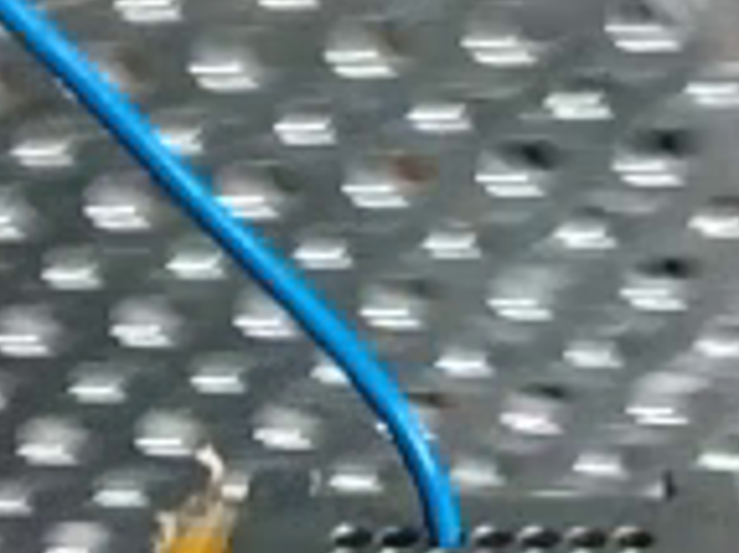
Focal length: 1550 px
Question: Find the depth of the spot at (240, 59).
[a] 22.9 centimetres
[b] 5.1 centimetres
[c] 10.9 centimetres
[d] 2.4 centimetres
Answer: [a]

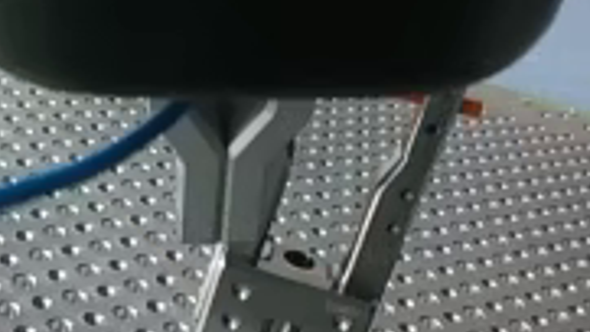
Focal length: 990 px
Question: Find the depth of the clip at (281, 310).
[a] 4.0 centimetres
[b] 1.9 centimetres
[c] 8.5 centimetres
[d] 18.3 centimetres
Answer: [d]

